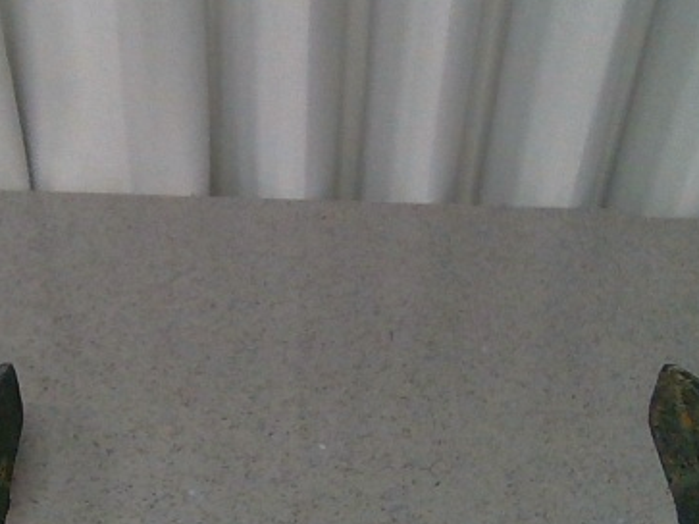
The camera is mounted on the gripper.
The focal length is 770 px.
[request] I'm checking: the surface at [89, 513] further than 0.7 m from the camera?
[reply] no
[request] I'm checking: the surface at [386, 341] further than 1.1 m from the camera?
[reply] no
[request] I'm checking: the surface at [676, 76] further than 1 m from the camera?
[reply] no
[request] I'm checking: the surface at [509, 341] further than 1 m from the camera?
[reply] no
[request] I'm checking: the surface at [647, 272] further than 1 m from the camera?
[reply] no
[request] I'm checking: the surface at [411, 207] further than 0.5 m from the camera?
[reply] yes
